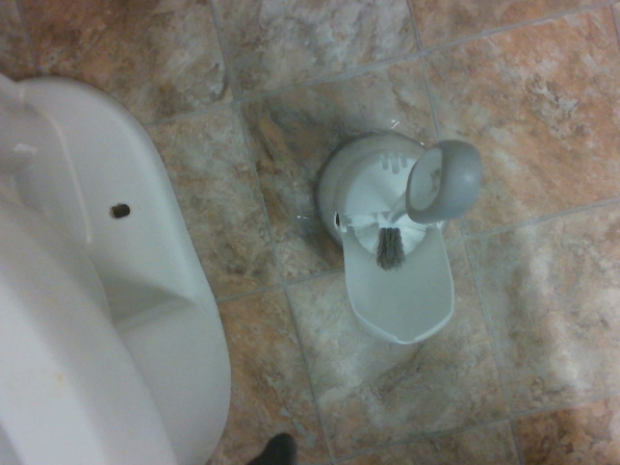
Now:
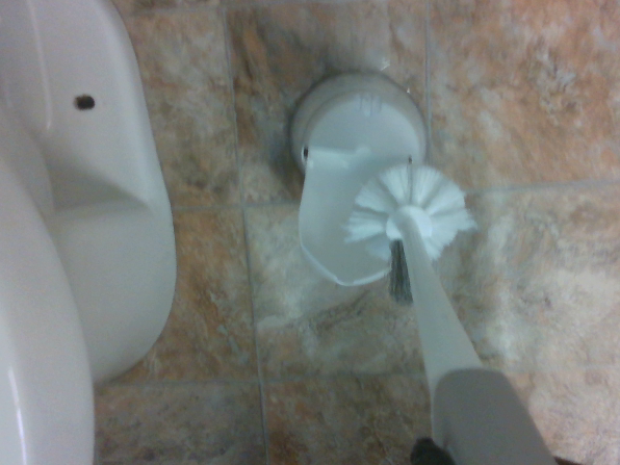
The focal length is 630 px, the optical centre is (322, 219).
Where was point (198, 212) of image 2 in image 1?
[242, 298]
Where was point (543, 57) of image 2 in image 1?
[543, 90]
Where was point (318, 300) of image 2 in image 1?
[375, 364]
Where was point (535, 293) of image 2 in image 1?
[590, 317]
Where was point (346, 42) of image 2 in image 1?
[356, 111]
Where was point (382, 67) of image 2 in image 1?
[392, 125]
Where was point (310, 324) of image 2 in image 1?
[371, 389]
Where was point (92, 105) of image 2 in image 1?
[127, 212]
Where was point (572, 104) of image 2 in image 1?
[580, 127]
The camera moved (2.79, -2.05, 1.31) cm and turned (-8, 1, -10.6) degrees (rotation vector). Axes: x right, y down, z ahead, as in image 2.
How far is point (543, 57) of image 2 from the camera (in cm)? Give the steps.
Match in image 1: (543, 90)
Lens distortion: small
With the camera's turn undone = (543, 90) rotated by (8, -1, 10.6) degrees = (567, 41)
Parallax in x = 567 − 543 = 24 px
Pixels from centre = 567 − 322 = 245 px
Depth = (focal length × move right − pixels from centre × move ahead) / parallax = (630 × 2.79 − 245 × 1.31) / 24 = (1757.7 − 320.95) / 24 = 1436.75 / 24 = 59.9 cm
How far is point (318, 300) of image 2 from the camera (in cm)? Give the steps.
Match in image 1: (375, 364)
Lens distortion: small
With the camera's turn undone = (375, 364) rotated by (8, -1, 10.6) degrees = (344, 280)
Parallax in x = 344 − 318 = 26 px
Pixels from centre = 344 − 322 = 22 px
Depth = (focal length × move right − pixels from centre × move ahead) / parallax = (630 × 2.79 − 22 × 1.31) / 26 = (1757.7 − 28.82) / 26 = 1728.88 / 26 = 66.5 cm
